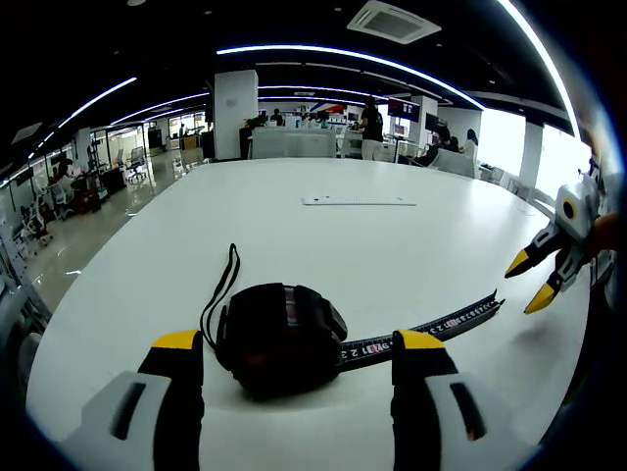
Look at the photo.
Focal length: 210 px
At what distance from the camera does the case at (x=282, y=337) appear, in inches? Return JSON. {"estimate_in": 3.9}
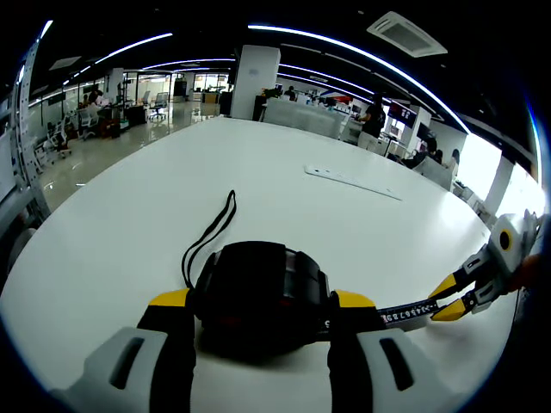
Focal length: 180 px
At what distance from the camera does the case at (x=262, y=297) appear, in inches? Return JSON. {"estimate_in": 2.9}
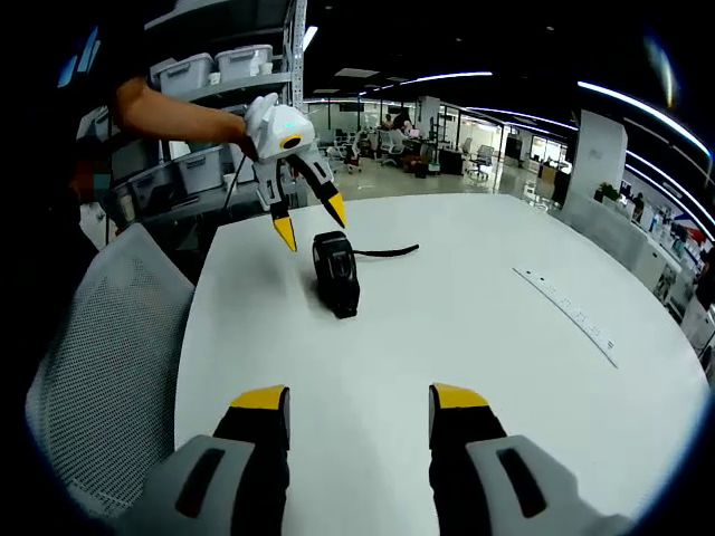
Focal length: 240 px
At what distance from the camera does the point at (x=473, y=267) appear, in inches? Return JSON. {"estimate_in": 15.6}
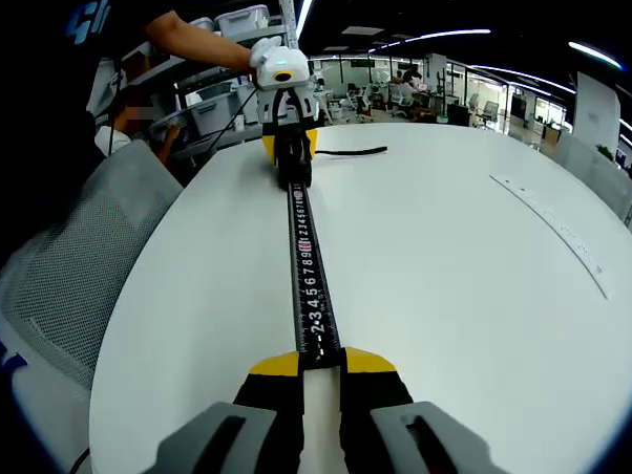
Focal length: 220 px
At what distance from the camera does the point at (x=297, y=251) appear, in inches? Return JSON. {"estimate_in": 7.4}
